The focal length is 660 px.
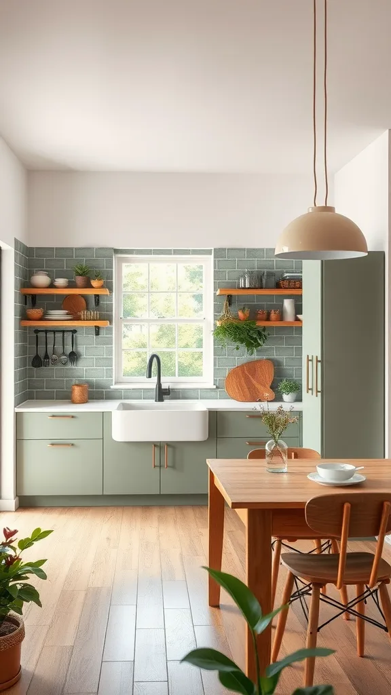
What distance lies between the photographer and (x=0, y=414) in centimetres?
537

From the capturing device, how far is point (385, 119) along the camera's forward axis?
14.6 ft

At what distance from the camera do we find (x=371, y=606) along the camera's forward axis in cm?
346

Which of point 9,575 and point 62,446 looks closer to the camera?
point 9,575

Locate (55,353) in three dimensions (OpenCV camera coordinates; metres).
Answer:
(-1.26, 0.06, 5.96)

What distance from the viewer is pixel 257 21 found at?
3.10m

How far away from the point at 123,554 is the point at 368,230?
2955 millimetres

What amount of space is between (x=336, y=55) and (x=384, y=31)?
0.31 metres

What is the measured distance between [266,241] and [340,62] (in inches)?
99.2

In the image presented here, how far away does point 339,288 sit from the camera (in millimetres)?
4629

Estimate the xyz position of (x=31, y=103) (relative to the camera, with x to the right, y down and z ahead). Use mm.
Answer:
(-1029, -1531, 4148)

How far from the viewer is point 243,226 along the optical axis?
5984mm

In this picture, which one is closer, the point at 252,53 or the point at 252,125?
the point at 252,53

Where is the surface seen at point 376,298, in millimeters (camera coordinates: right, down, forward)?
(1278, -343, 4672)

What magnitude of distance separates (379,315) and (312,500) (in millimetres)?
2515

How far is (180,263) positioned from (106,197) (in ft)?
2.94

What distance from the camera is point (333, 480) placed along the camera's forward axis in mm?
2879

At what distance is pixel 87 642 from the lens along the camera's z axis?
303 cm

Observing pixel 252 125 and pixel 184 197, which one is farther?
pixel 184 197

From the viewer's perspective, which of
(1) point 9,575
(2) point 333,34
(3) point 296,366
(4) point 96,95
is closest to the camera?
(1) point 9,575

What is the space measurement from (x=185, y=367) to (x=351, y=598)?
9.88 feet

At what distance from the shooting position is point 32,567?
2.60 metres

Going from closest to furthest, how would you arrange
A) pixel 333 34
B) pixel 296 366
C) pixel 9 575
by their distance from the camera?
pixel 9 575 < pixel 333 34 < pixel 296 366
